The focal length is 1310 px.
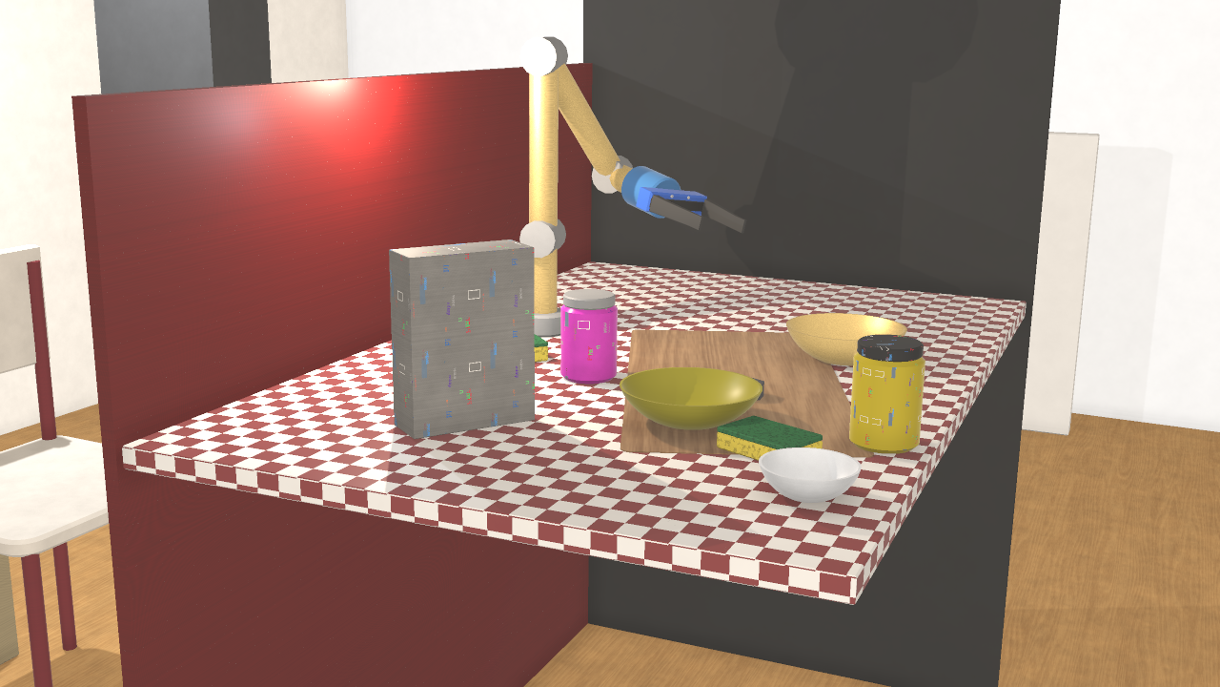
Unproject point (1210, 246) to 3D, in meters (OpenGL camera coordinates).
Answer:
(1.912, 0.308, -4.157)

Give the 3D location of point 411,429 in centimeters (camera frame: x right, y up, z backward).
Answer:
(-23.5, -10.2, -154.8)

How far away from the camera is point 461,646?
2335 millimetres

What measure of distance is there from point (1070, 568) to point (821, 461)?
2.033 metres

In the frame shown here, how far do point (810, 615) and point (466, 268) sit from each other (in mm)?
1412

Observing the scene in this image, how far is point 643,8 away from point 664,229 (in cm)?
42.8

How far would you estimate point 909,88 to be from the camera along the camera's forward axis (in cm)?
234.4

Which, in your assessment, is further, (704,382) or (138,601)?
(704,382)

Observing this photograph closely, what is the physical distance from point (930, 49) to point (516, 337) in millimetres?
1124

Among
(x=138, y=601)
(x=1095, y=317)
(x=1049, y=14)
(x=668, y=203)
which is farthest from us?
(x=1095, y=317)

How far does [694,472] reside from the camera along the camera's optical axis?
4.731 ft

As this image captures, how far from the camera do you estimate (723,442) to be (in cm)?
151.1

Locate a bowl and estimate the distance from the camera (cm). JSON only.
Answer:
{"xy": [809, 468], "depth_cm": 141.4}

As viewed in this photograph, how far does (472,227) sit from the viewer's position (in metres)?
2.208

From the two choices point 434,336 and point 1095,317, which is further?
point 1095,317

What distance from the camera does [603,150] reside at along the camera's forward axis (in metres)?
2.110

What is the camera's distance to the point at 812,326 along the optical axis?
78.09 inches

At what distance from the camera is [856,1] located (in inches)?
92.45

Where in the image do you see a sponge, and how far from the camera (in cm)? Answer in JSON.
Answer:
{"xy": [762, 437], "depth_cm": 147.9}
